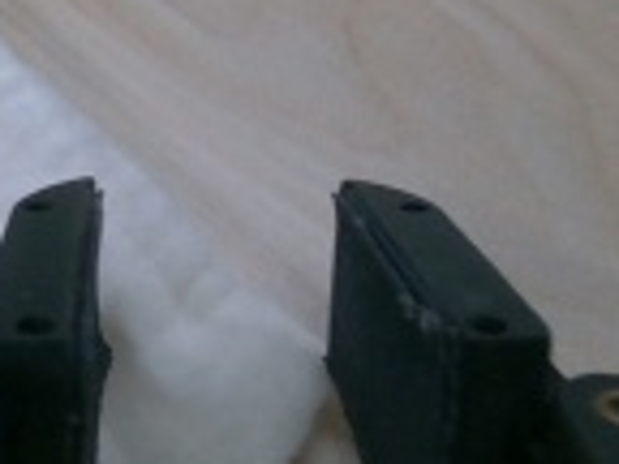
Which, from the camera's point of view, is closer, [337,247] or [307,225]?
[337,247]

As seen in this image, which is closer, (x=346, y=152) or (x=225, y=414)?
(x=225, y=414)

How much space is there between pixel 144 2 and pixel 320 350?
0.074m

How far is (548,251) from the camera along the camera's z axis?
0.128m

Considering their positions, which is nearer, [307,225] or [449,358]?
[449,358]

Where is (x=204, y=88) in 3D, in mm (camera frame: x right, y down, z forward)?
(-16, -22, 141)

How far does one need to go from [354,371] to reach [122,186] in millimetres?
47

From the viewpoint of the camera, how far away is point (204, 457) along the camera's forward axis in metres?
0.094

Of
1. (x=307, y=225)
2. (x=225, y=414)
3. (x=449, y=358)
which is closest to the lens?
(x=449, y=358)

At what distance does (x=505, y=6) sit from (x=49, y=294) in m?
0.095

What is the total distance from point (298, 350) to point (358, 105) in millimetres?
49

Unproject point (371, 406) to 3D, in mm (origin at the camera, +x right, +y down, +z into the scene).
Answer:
(5, 16, 90)

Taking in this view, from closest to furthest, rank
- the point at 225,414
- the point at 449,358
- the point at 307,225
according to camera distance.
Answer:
the point at 449,358, the point at 225,414, the point at 307,225

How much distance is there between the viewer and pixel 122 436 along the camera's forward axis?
0.094 meters

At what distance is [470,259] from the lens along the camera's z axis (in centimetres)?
8.5

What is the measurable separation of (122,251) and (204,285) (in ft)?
0.036

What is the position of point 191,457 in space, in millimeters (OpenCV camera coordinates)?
(-12, 23, 94)

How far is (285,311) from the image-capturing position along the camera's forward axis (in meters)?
0.106

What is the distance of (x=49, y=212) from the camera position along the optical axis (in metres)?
0.089

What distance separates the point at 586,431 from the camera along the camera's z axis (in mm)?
71

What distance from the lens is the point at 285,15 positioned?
146 mm

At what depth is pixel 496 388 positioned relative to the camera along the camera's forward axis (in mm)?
75
